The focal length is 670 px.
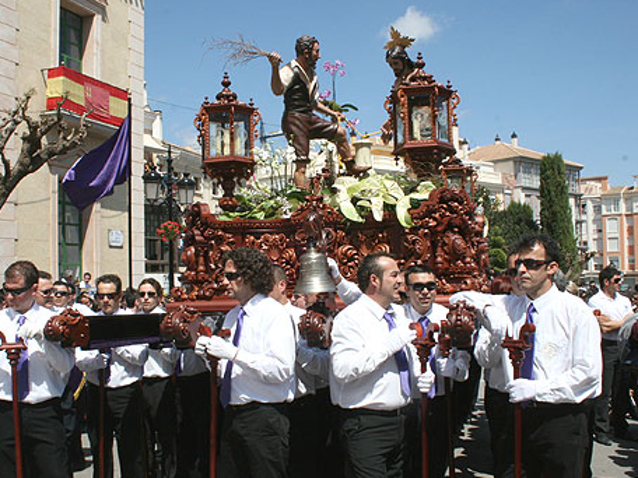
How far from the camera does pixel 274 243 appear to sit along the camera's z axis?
6688mm

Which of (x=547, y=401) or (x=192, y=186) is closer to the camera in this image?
(x=547, y=401)

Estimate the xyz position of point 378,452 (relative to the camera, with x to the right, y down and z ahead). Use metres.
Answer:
(0.39, 1.39, 4.32)

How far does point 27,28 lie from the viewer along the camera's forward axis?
54.9 ft

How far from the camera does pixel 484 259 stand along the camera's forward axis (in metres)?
7.24

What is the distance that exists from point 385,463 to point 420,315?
165 centimetres

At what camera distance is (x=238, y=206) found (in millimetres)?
7162

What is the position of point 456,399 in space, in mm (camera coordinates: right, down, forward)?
(1598, 1863, 7774)

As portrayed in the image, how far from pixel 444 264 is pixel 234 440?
8.93 feet

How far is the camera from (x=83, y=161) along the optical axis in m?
14.7

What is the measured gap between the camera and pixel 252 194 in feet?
24.5

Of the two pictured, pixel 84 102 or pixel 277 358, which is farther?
pixel 84 102

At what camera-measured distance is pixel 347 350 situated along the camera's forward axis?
4423mm

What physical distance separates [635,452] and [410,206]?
485cm

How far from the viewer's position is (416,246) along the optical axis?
6382 mm

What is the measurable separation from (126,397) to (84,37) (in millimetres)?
15299

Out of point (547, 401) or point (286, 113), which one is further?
point (286, 113)

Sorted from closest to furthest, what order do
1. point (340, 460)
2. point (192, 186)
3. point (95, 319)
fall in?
point (95, 319), point (340, 460), point (192, 186)

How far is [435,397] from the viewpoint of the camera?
5765mm

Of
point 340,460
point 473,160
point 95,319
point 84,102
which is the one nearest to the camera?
point 95,319

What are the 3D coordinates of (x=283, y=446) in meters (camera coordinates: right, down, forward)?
(-0.24, 1.41, 4.50)

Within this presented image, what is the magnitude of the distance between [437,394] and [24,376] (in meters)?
3.34

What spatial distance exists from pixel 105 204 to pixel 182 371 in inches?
527
